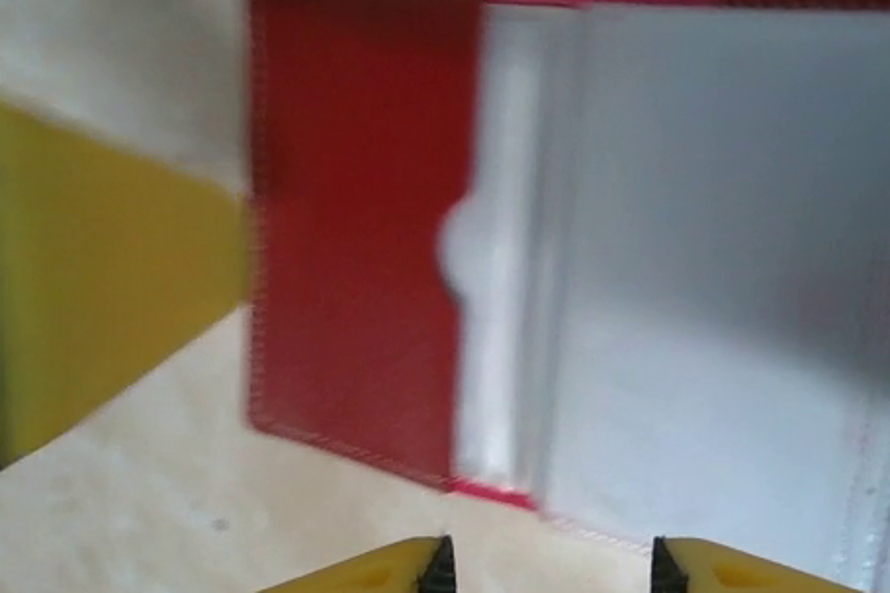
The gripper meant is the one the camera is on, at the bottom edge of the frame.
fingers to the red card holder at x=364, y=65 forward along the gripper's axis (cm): 9.3
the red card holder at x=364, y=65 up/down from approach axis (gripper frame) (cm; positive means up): 4.4
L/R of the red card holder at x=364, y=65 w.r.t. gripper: left
